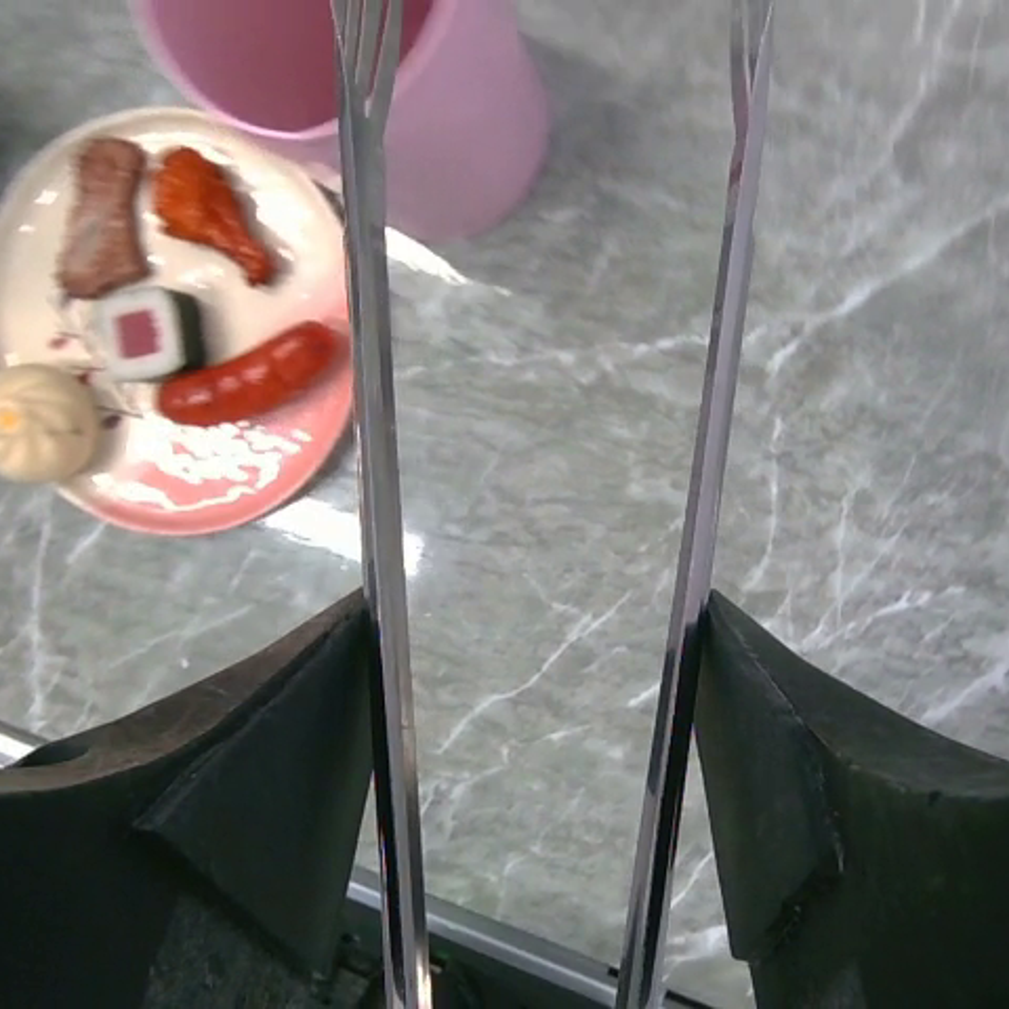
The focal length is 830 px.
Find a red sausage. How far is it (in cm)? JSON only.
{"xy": [253, 377], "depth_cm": 38.6}
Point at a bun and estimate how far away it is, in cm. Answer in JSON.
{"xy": [32, 421], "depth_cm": 39.3}
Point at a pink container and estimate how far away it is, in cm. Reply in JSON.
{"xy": [457, 108], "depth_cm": 27.8}
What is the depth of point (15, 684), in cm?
46.0
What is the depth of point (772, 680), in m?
0.097
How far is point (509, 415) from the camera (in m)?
0.406
